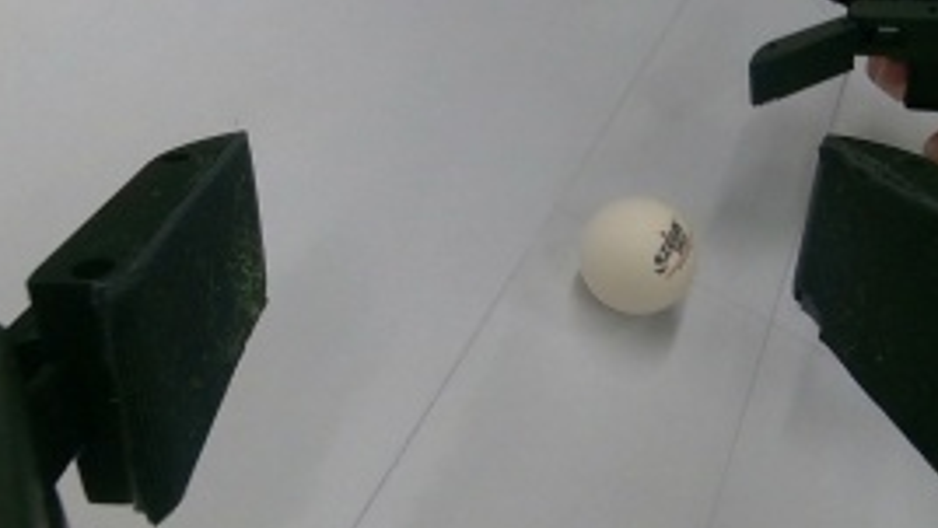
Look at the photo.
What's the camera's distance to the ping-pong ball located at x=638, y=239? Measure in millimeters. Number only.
247
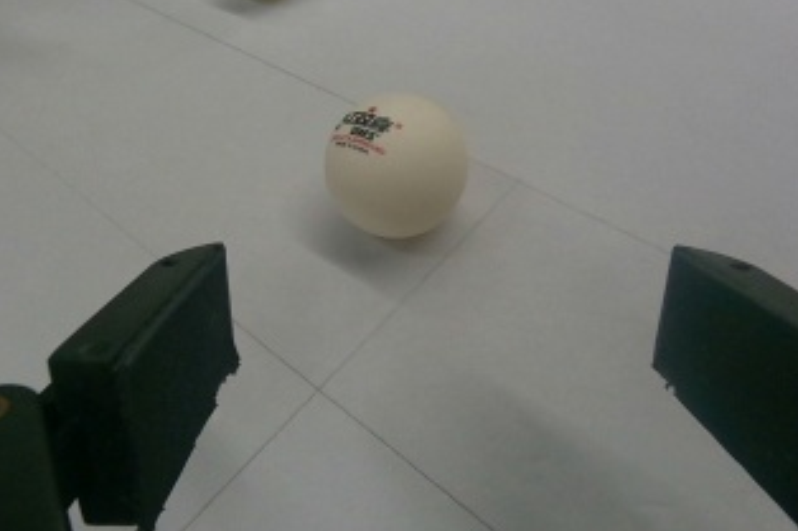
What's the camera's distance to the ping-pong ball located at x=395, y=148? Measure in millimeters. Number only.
136
